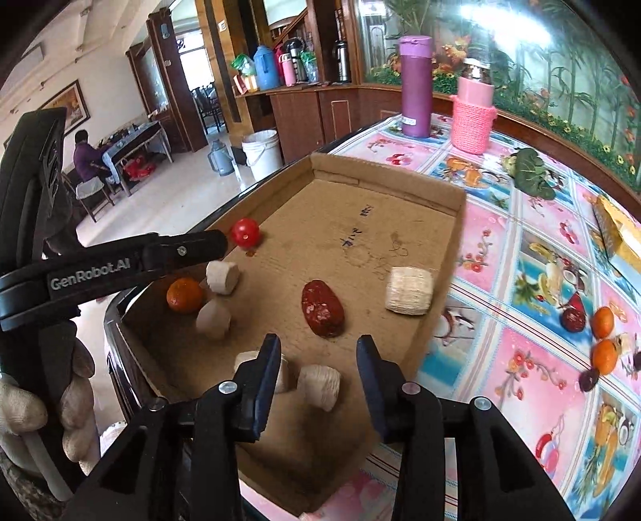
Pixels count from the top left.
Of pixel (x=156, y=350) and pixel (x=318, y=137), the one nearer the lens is pixel (x=156, y=350).
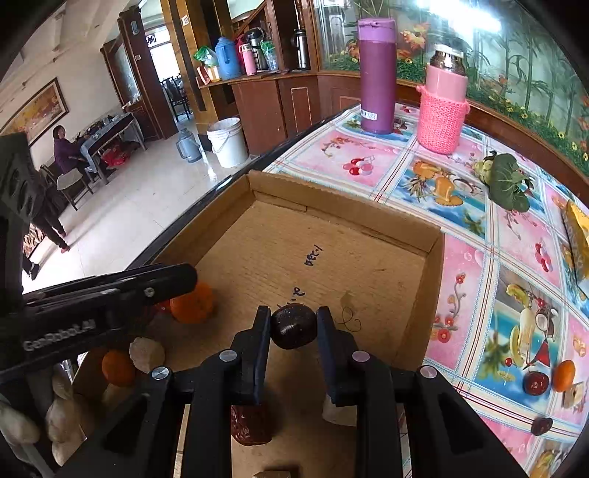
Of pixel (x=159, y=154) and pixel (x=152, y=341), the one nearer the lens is pixel (x=152, y=341).
